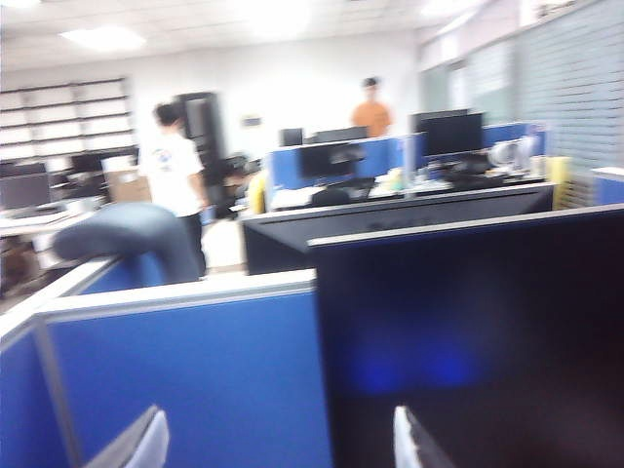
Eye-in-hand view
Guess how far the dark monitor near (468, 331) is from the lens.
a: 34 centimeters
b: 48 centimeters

b: 48 centimeters

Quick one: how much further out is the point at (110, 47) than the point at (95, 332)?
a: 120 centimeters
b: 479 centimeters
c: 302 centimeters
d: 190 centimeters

b: 479 centimeters

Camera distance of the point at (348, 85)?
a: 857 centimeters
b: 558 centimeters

b: 558 centimeters

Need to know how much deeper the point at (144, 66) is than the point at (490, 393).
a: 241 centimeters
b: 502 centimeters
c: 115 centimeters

b: 502 centimeters

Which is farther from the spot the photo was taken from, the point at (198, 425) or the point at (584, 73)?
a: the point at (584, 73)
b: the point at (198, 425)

a: the point at (584, 73)

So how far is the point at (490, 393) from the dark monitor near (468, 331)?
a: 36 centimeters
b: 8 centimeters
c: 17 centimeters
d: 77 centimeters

b: 8 centimeters

